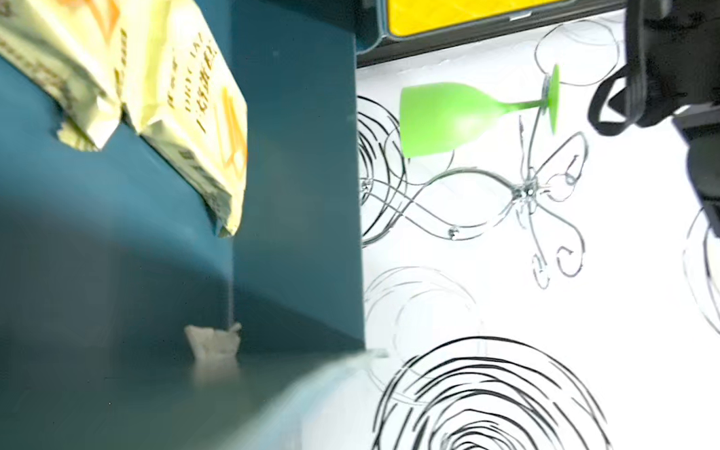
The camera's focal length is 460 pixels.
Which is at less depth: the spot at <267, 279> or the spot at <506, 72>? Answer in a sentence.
The nearer one is the spot at <267, 279>.
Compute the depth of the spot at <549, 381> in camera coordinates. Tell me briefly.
About 27 in from the camera.
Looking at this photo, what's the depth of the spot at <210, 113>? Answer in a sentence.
Its depth is about 6 in.
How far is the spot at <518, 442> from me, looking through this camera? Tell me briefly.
Looks like 26 in.
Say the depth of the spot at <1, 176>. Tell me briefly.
About 3 in from the camera.
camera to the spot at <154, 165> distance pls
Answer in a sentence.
It's about 5 in away.
